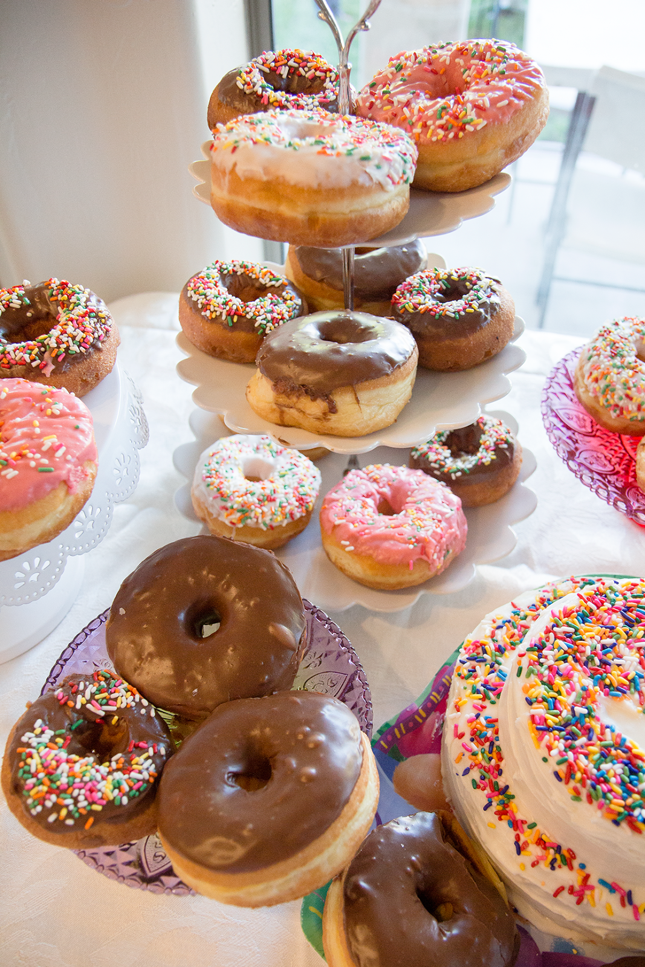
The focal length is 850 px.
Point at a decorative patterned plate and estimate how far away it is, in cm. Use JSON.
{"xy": [311, 676], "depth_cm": 45.2}
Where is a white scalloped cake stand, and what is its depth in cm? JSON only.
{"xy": [315, 558], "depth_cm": 57.9}
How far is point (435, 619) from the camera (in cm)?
57.3
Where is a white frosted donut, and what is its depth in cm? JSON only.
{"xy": [311, 176], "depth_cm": 39.7}
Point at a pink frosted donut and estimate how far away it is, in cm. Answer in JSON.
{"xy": [460, 109], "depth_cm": 43.6}
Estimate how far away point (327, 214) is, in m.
0.41
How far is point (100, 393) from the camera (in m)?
0.54
